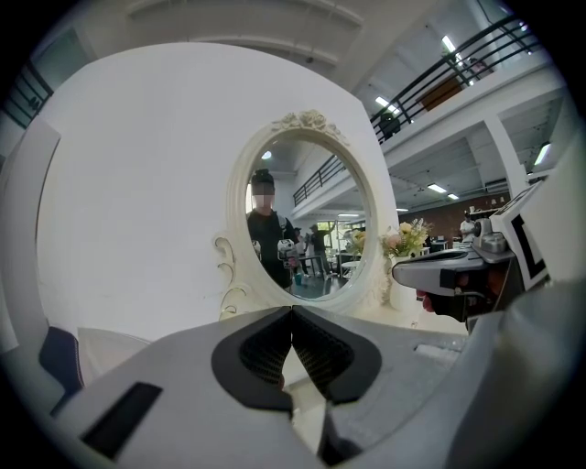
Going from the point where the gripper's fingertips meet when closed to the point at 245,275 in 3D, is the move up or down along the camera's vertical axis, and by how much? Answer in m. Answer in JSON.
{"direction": "down", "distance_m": 0.043}

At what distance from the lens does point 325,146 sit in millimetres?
464

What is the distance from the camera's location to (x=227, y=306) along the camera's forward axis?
11.97 inches

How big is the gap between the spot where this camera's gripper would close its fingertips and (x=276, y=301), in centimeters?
25.6

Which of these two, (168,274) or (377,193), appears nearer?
(168,274)

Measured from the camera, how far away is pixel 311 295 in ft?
1.296

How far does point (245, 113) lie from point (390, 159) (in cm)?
280.2

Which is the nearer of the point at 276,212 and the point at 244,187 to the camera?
the point at 244,187

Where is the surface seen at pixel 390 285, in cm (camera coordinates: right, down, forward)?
(37.8, 19.1, 44.8)

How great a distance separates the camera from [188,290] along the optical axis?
31.8 cm

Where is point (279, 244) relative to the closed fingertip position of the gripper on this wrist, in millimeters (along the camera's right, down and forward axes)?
(-42, -30, 271)

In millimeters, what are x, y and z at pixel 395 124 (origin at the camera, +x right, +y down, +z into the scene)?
(2158, -2338, 2011)

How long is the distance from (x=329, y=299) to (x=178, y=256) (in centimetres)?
46.3

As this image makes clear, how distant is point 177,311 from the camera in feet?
0.981

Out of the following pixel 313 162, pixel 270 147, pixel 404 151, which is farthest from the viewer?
pixel 404 151

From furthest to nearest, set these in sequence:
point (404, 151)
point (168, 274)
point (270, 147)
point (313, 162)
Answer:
point (404, 151)
point (313, 162)
point (270, 147)
point (168, 274)

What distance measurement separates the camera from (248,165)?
0.337 m

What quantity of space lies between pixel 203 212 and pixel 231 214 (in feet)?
0.258

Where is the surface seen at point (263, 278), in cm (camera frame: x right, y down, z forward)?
(-7.0, 10.7, 32.8)

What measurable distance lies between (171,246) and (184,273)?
0.081 metres

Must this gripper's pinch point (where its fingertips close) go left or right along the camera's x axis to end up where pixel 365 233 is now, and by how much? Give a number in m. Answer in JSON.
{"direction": "right", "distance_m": 0.279}

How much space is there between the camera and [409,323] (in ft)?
1.122

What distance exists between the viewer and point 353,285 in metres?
0.446

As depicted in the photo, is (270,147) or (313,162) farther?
(313,162)

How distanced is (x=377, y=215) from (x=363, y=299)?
0.312m

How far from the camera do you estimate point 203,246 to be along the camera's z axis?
0.324 metres

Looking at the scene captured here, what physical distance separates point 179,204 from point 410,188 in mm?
4878
